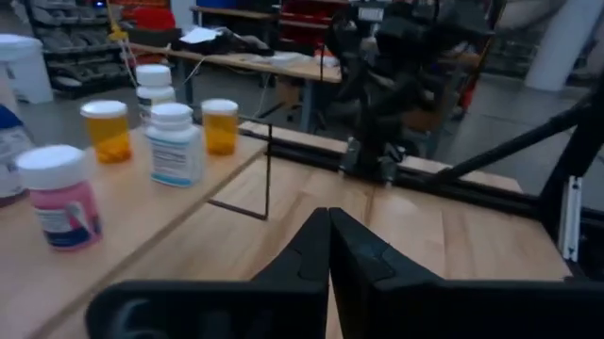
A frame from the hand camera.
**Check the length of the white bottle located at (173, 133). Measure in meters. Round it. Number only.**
0.09

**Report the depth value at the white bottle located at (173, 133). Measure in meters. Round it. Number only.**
0.31

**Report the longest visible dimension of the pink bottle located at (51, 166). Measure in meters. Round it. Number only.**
0.08

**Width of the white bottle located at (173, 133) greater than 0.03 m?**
Yes.

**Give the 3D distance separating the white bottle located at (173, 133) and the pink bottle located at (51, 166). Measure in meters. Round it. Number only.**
0.12

